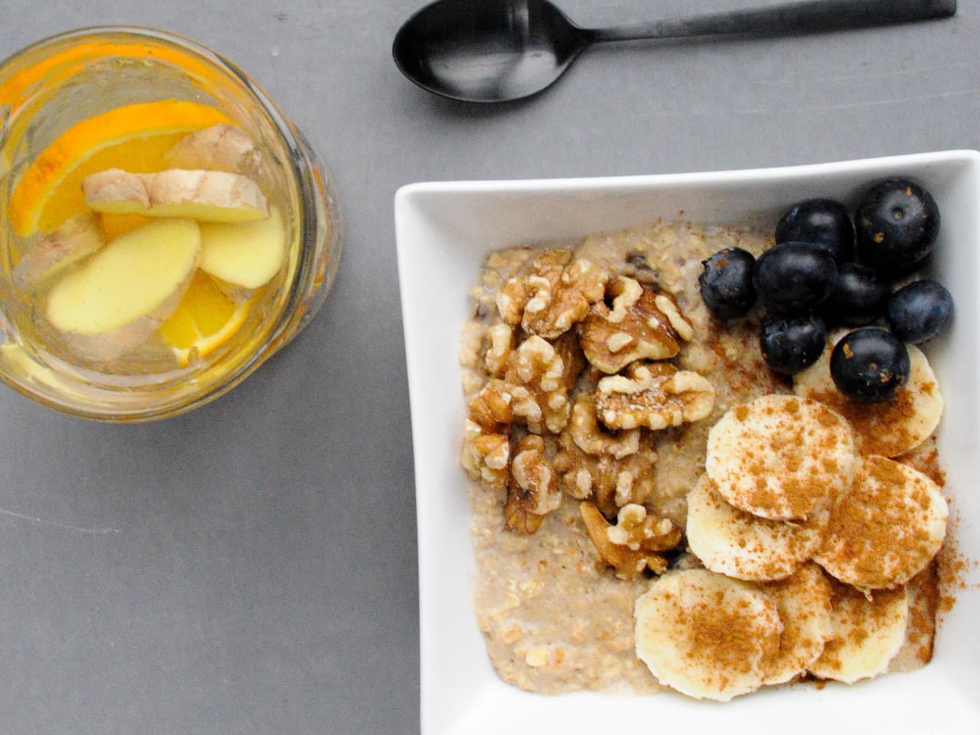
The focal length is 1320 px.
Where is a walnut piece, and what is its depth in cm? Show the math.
Location: (653, 397)
Edge pixels: (596, 401), (713, 394)
Span in the image = sqrt((713 - 596)**2 + (401 - 394)**2) = 117 px
True span ~ 2.5 cm
Depth = focal length * true span / span in the image = 1320 * 2.5 / 117 = 28.2 cm
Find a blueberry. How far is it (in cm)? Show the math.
Location: (896, 227)
Edge pixels: (887, 272), (906, 178)
Span in the image = sqrt((906 - 887)**2 + (272 - 178)**2) = 96 px
True span ~ 1.9 cm
Depth = focal length * true span / span in the image = 1320 * 1.9 / 96 = 26.1 cm
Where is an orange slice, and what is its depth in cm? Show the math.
Location: (101, 153)
Edge pixels: (7, 210), (201, 104)
Span in the image = sqrt((201 - 7)**2 + (210 - 104)**2) = 221 px
True span ~ 4.6 cm
Depth = focal length * true span / span in the image = 1320 * 4.6 / 221 = 27.5 cm
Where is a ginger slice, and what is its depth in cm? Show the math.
Location: (178, 194)
Edge pixels: (81, 186), (268, 204)
Span in the image = sqrt((268 - 81)**2 + (204 - 186)**2) = 188 px
True span ~ 3.7 cm
Depth = focal length * true span / span in the image = 1320 * 3.7 / 188 = 26.0 cm
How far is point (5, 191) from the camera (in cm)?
27.3
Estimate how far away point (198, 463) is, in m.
0.320
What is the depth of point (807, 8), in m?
0.304
